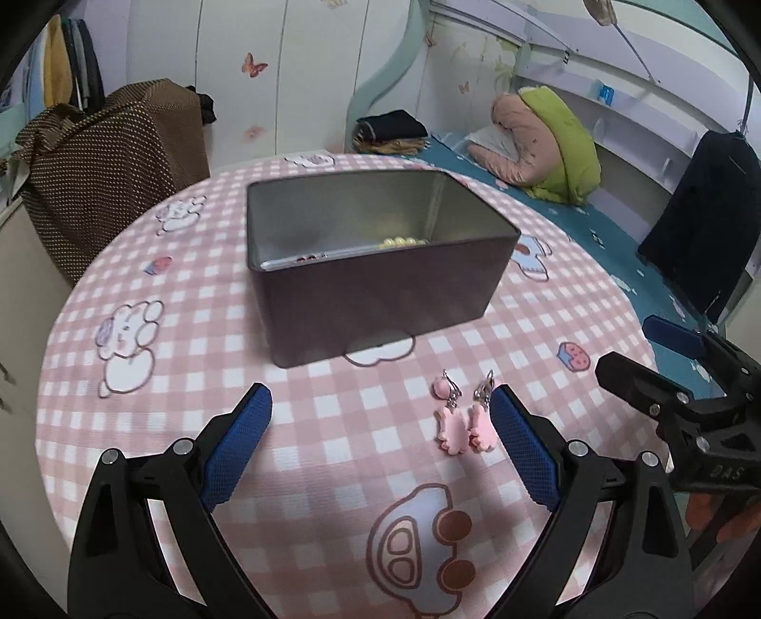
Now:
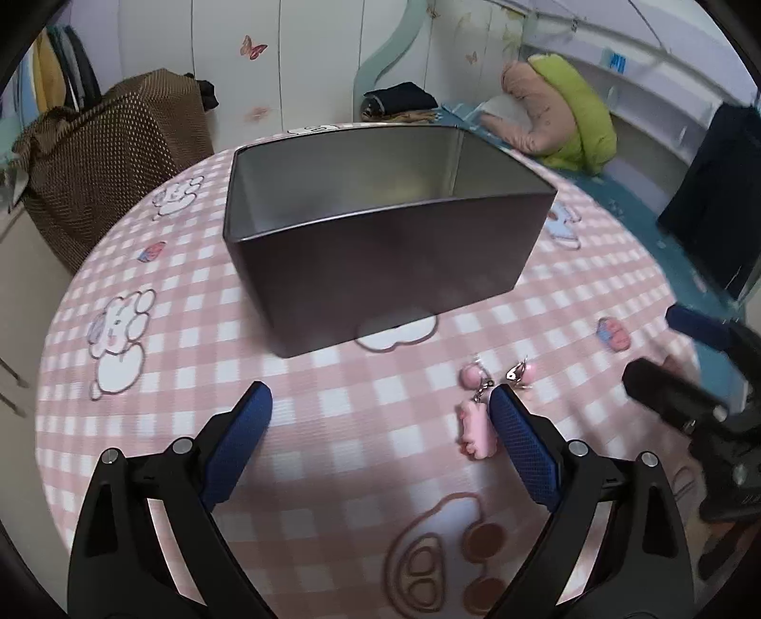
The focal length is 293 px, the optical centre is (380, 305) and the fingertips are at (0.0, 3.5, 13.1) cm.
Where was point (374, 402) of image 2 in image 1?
[360, 407]
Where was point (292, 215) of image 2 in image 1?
[293, 246]
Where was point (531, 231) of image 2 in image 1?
[499, 269]
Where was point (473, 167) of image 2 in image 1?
[452, 210]
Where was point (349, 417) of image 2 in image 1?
[339, 419]
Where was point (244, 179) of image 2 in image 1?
[254, 213]
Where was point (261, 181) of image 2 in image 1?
[269, 214]
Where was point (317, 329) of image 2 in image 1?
[314, 345]
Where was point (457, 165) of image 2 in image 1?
[439, 208]
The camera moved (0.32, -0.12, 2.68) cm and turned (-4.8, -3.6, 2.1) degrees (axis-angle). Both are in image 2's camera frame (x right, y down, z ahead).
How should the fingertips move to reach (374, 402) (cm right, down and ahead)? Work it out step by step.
Same point in image 1: (360, 407)
Lens distortion: too large to triangulate
Depth by eye ≈ 11.8 cm
Right of the camera ≈ -0.3 cm
Down from the camera ≈ 4.1 cm
From the fingertips = (right, down, depth) - fingertips = (-0.3, 4.1, 11.8) - (0.0, 3.5, 13.1) = (-0.3, 0.6, -1.3) cm
Between the fingers? yes
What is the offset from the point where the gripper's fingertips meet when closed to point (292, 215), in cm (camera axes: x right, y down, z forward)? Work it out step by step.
Same point in image 1: (293, 246)
Lens distortion: small
With the camera's turn undone = (293, 246) rotated by (4.8, 3.6, -2.1) degrees = (309, 224)
Shift in x = 309 - 292 = 17 px
Pixels from centre = 309 - 380 = -71 px
Depth = (focal length · move right - pixels from centre · move ahead) / shift = (293 · 0.32 - (-71) · 2.68) / 17 = (93.76 - (-190.28)) / 17 = 284.04 / 17 = 16.7 cm
Right of the camera ≈ -5.4 cm
Down from the camera ≈ -5.5 cm
From the fingertips = (right, down, depth) - fingertips = (-5.4, -5.5, 16.7) - (0.0, 3.5, 13.1) = (-5.4, -9.0, 3.6) cm
Between the fingers? no
